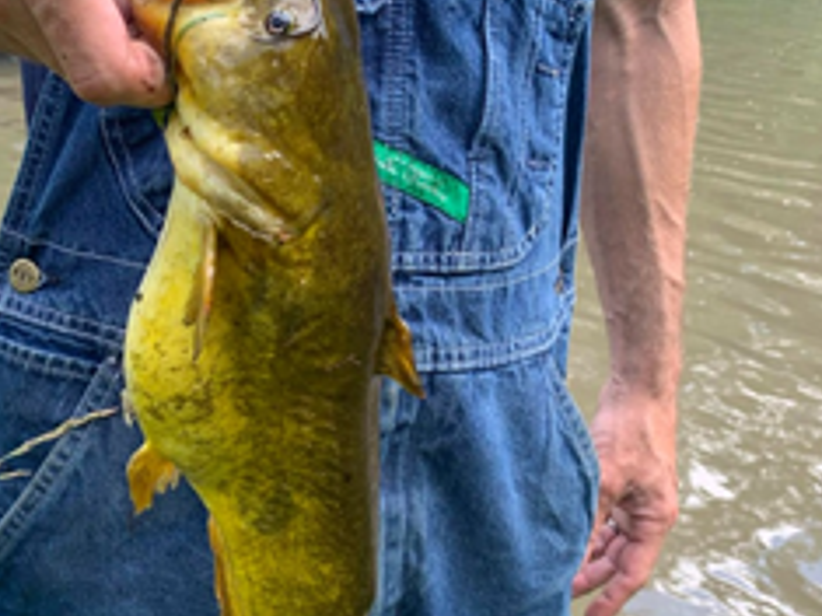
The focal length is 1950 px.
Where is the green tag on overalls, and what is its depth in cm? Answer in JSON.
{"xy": [424, 183], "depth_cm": 91.3}
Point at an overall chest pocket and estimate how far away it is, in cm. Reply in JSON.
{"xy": [477, 106], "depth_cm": 92.5}
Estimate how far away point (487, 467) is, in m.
0.94
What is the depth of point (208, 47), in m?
0.76
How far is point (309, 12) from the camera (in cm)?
75.4
